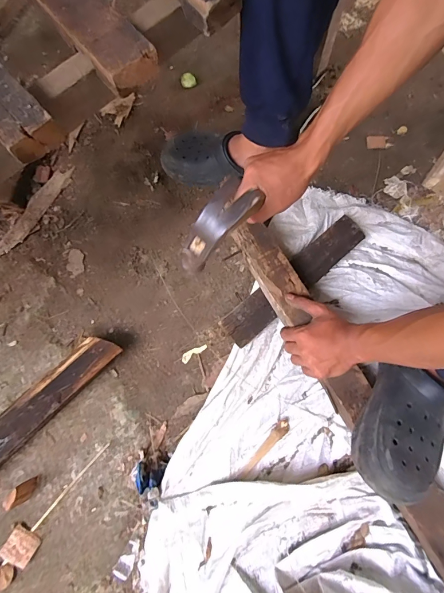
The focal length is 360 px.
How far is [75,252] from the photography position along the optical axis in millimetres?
711

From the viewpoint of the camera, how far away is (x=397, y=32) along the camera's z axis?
1.029 feet

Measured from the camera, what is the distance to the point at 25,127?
385mm

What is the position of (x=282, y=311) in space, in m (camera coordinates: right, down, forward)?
(0.100, 0.021, 0.583)

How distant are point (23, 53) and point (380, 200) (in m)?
0.911

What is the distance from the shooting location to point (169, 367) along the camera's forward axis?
0.660 metres

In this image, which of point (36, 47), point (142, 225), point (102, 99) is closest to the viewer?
point (102, 99)

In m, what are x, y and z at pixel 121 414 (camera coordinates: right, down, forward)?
(-0.170, 0.196, 0.646)

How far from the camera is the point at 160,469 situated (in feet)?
2.001

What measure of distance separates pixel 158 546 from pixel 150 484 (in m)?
0.084

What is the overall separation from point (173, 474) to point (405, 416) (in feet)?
1.171

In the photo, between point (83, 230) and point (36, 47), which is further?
point (36, 47)

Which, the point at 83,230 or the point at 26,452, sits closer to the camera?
the point at 26,452

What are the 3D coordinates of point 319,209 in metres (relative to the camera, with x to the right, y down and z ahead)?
(0.196, -0.177, 0.687)

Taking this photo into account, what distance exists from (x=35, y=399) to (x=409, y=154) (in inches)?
33.39

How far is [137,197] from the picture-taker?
2.400 ft

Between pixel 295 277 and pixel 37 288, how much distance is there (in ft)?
1.580

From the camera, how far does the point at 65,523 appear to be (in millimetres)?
624

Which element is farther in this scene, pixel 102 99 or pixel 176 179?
pixel 176 179

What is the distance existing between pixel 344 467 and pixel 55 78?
0.687 metres

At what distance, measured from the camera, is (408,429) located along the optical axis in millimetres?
479

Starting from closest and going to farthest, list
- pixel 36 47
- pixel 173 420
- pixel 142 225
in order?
pixel 173 420 → pixel 142 225 → pixel 36 47

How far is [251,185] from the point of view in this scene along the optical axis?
43.4 centimetres
